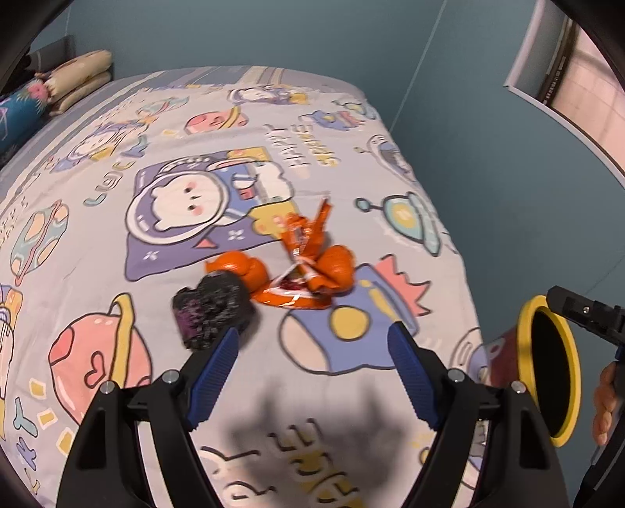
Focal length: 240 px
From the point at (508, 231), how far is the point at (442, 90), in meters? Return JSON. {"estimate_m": 0.828}
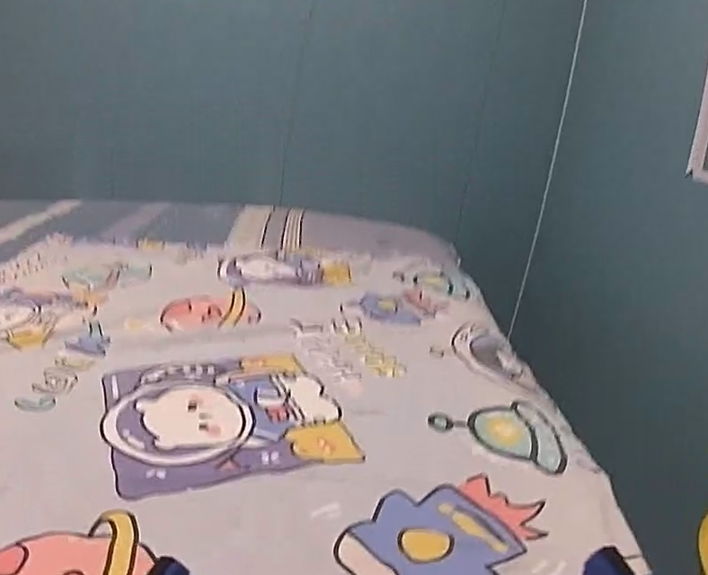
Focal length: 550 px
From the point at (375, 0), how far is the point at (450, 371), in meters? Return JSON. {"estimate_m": 1.392}
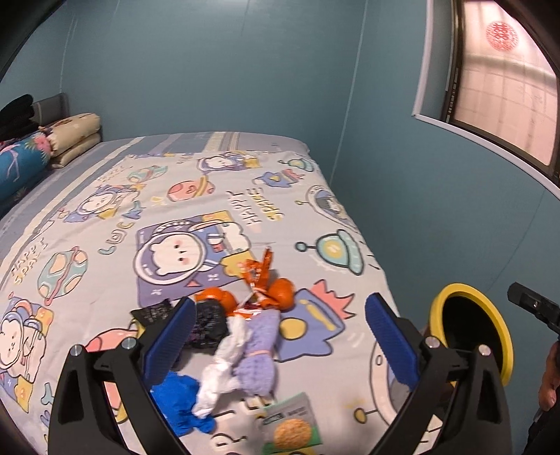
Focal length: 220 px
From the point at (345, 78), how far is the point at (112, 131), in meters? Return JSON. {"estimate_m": 1.960}
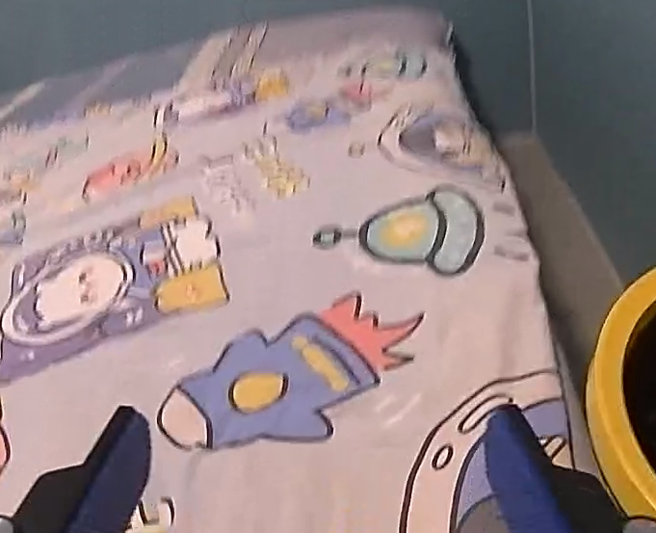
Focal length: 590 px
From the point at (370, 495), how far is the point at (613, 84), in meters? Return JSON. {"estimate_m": 1.052}
